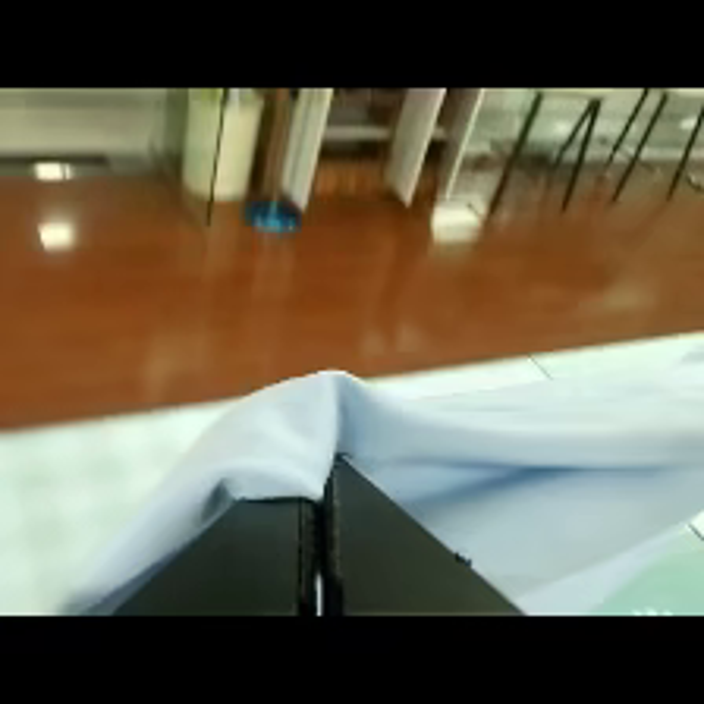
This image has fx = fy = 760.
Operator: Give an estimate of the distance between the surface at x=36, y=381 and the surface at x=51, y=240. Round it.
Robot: 0.7 m
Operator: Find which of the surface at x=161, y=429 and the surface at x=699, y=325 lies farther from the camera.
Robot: the surface at x=699, y=325
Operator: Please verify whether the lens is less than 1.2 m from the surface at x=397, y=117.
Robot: nope
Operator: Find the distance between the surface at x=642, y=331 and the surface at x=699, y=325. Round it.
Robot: 0.3 m
